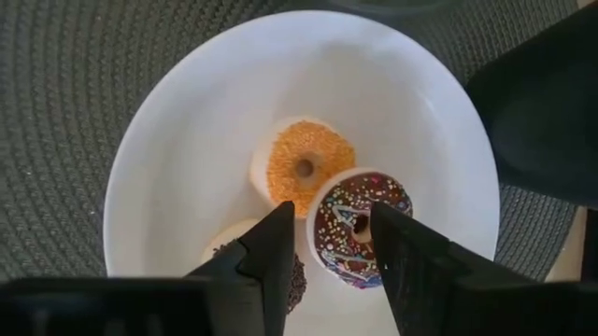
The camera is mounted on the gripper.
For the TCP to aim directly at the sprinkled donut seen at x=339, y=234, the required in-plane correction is 0.006 m right and 0.013 m down.
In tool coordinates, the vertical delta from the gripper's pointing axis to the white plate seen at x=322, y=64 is 0.050 m up.
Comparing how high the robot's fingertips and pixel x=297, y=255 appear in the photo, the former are higher.
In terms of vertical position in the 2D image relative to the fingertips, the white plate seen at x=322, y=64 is further up.
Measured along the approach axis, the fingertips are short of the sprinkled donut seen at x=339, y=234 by 0.010 m.
